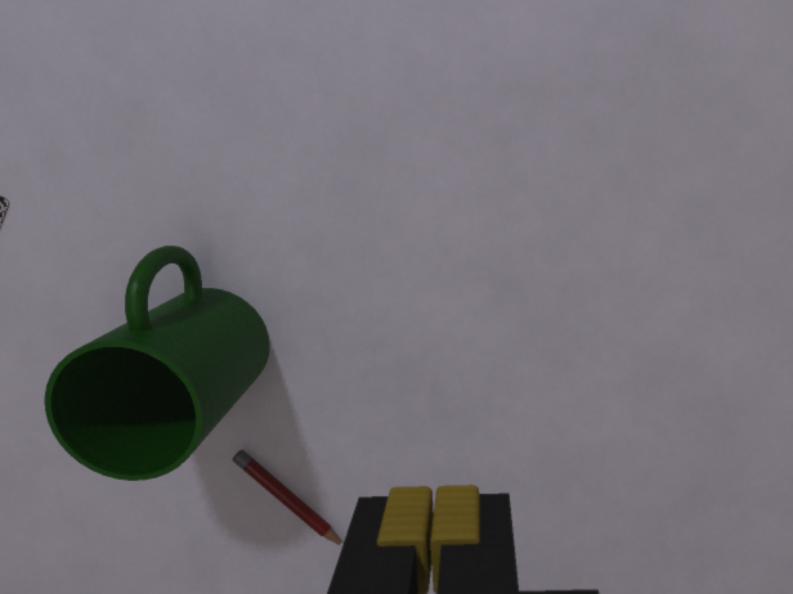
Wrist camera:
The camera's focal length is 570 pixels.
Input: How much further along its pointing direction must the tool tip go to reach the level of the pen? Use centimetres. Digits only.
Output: 25.3
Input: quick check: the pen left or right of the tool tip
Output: left
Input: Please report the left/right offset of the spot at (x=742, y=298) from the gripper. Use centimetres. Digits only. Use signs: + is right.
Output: +18.9
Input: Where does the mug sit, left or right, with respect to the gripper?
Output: left
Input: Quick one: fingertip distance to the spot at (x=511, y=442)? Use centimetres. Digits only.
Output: 30.1
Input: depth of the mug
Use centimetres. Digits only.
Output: 34.4
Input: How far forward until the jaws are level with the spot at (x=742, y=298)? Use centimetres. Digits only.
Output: 27.3
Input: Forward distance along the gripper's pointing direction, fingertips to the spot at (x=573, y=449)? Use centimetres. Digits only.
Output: 26.9
